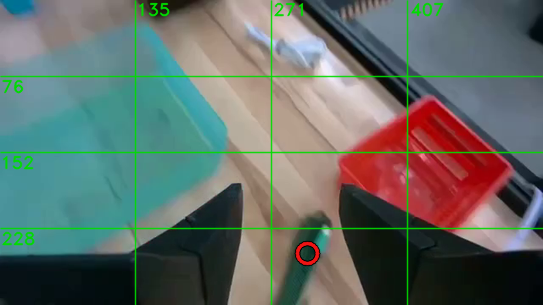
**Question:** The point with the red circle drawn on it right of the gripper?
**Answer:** yes

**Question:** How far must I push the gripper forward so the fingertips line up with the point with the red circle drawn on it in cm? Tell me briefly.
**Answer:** About 11.6 centimeters along the axis.

